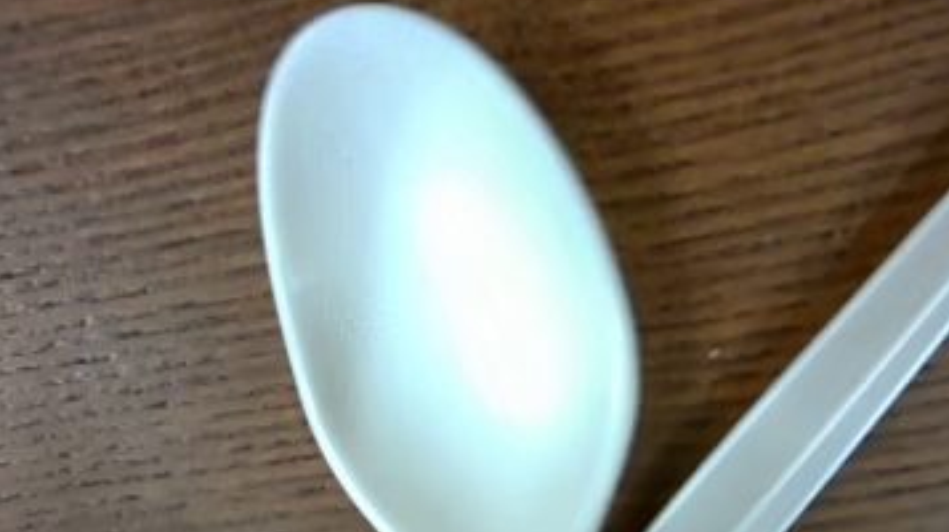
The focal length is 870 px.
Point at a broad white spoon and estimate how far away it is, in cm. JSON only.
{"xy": [442, 264], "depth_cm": 8.3}
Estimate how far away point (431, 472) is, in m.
0.09
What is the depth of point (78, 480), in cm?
9.4
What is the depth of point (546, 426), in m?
0.09
